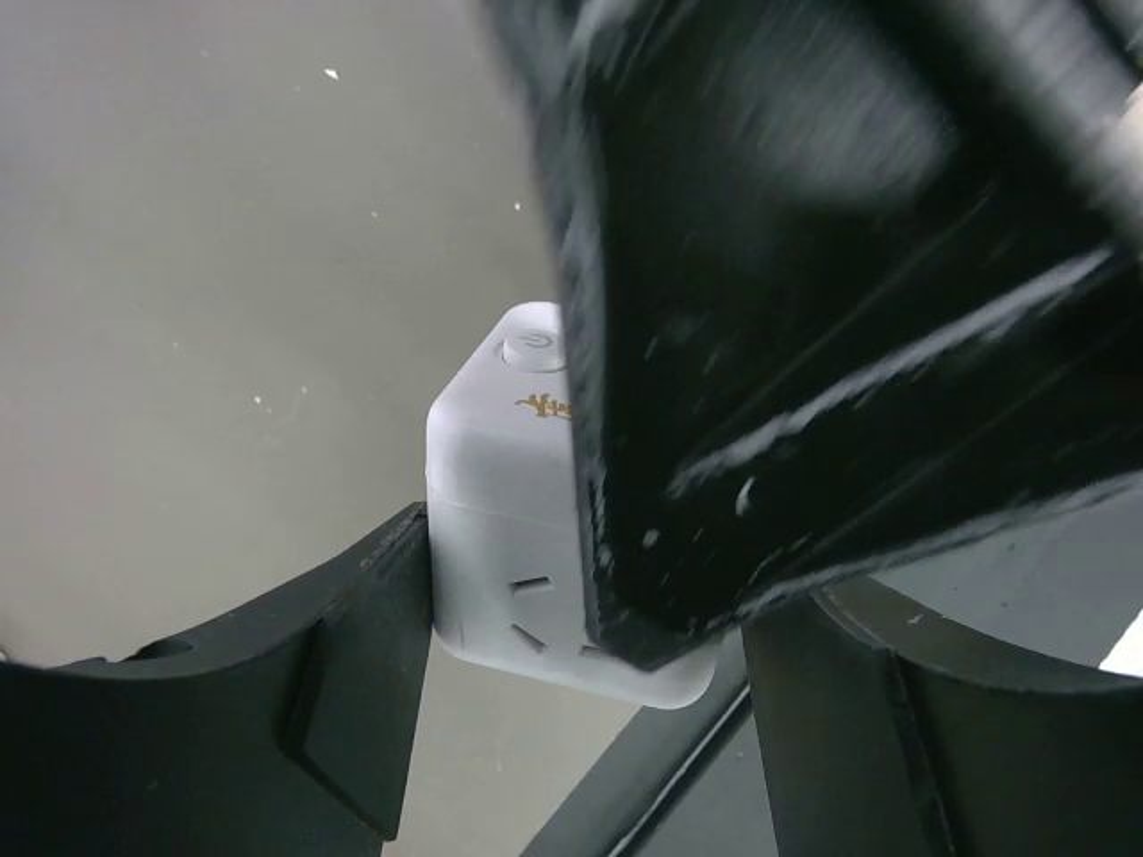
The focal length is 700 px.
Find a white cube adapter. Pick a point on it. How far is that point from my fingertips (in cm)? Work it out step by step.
Where the fingertips would meet: pixel (585, 519), depth ≈ 14.9 cm
White cube adapter: pixel (497, 450), depth ≈ 11.1 cm
Ahead = object depth - fingertip depth = 11.1 - 14.9 = -3.8 cm
Right of the fingertips ≈ -1.4 cm
Down from the fingertips ≈ -1.6 cm
Distance = √(ahead² + right² + down²) = √((-3.8)² + (-1.4)² + (-1.6)²) = 4.4 cm
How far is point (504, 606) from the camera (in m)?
0.124
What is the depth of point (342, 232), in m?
0.321
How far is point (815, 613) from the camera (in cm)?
9.2
